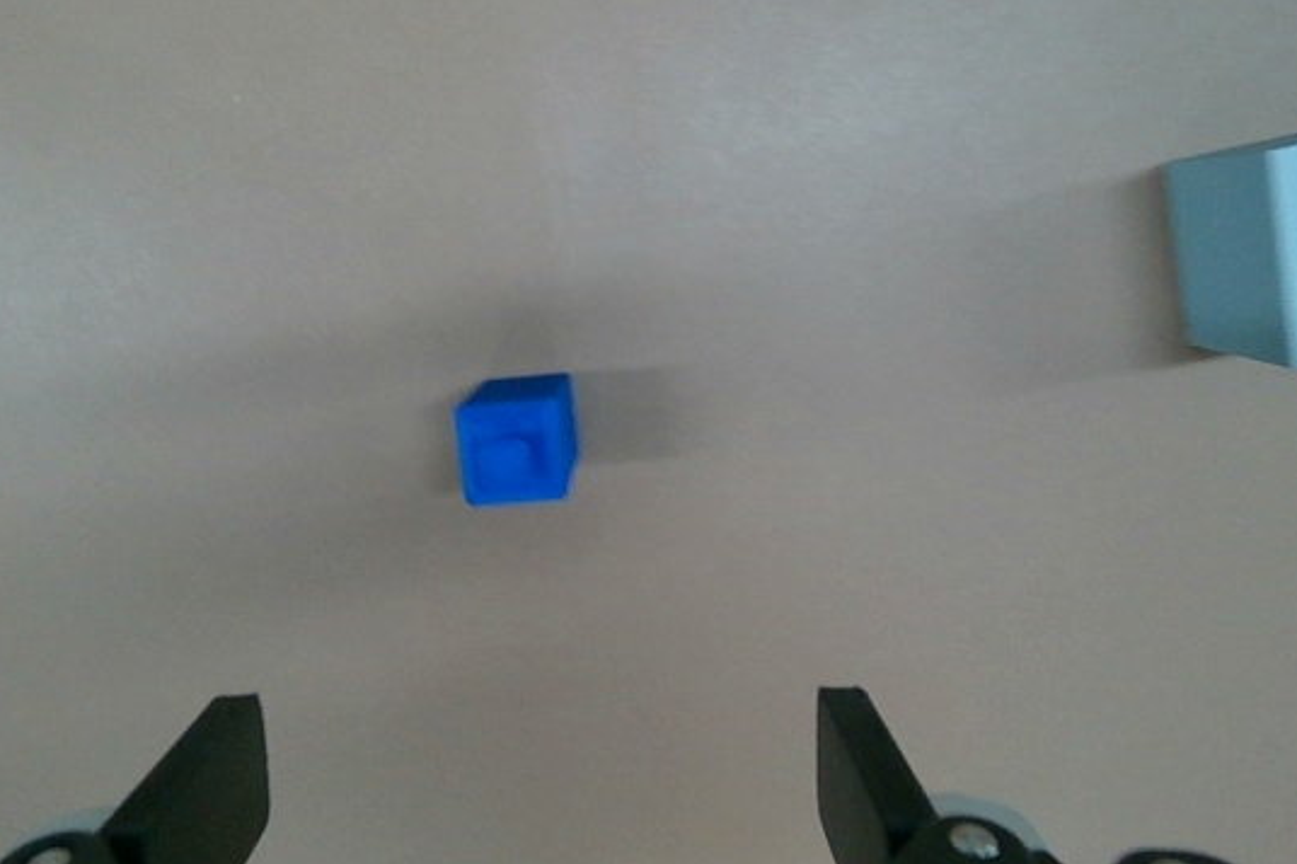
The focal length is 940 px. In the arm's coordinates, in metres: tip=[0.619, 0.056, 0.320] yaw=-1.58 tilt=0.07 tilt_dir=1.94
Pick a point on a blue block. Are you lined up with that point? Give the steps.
Blue block: at (1271, 216)
Going straight down, the gripper lands at: (633, 371)
Gap right in the image ≈ 0.262 m
Gap up in the image ≈ 0.072 m
Image right, in the arm's axes = (cos(yaw), sin(yaw)) = (cos(-1.58), sin(-1.58)) = (-0.009, -1.000)
Image up, in the arm's axes = (-sin(yaw), cos(yaw)) = (1.000, -0.009)
Move = gap right × image right + gap up × image up = 0.262 × (-0.009, -1.000) + 0.072 × (1.000, -0.009) = (0.070, -0.263) m
New position = tip + move = (0.619, 0.056) + (0.070, -0.263) = (0.689, -0.207) m
Length of the move = √(0.070² + (-0.263)²) = 0.272 m
Lined up (within 0.02 m)? 0.272 ≥ 0.02, so no
